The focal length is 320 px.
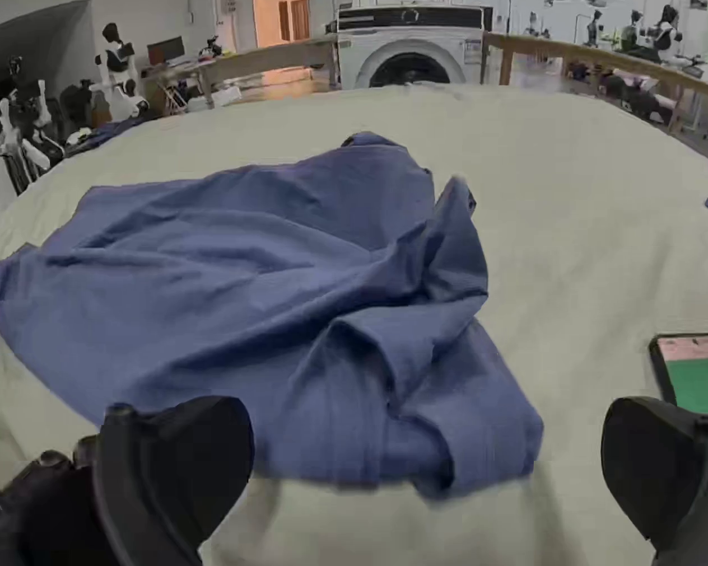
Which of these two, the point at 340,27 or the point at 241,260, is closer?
the point at 241,260

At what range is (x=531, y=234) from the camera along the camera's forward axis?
235 millimetres

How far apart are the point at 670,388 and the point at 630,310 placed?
0.222ft

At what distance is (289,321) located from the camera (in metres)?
0.166

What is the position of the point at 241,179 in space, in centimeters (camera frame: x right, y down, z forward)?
(-11.9, -10.1, 30.6)

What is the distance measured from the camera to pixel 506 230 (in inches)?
9.59

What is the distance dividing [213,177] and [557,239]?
0.355m

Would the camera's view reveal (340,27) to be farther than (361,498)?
Yes

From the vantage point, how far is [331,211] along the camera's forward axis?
0.811 ft

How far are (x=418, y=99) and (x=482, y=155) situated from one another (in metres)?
0.343

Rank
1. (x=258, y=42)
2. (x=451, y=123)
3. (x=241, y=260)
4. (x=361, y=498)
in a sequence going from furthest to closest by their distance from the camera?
(x=258, y=42)
(x=451, y=123)
(x=241, y=260)
(x=361, y=498)

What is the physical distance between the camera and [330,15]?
14.622ft

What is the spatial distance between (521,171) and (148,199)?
45.2 centimetres

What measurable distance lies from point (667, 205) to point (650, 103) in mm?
3958

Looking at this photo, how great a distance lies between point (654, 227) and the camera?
216 mm

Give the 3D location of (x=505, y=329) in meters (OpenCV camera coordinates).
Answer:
(0.090, 0.030, 0.177)

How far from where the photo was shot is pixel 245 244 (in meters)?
0.240

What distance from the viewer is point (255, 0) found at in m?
4.379

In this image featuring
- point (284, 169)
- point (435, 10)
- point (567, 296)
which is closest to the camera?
point (567, 296)

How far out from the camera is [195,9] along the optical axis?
3.886 m

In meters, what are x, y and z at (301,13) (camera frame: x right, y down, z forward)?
(-1.353, -5.059, 4.674)

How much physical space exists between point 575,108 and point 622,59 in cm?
78.8

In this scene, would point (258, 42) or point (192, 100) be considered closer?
point (192, 100)
